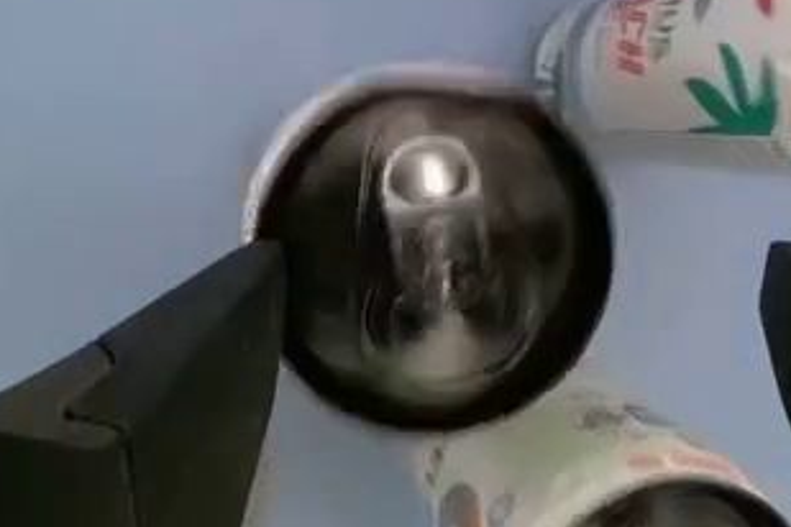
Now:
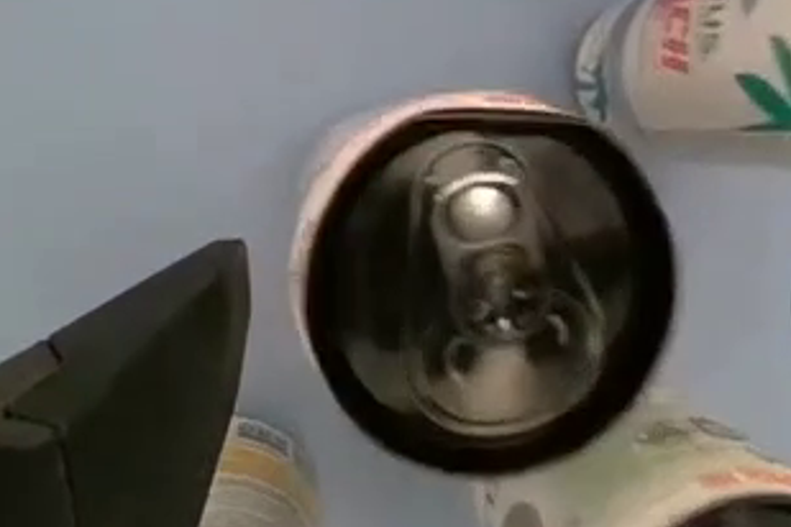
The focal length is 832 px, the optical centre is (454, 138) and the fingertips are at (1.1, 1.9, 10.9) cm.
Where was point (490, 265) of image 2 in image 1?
[434, 232]
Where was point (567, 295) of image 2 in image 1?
[508, 268]
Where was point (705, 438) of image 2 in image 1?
[635, 424]
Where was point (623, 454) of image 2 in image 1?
[557, 434]
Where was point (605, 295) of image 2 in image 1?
[545, 270]
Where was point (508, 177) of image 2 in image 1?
[455, 147]
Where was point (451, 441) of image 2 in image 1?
[391, 402]
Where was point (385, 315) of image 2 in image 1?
[332, 278]
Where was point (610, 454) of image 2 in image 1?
[548, 437]
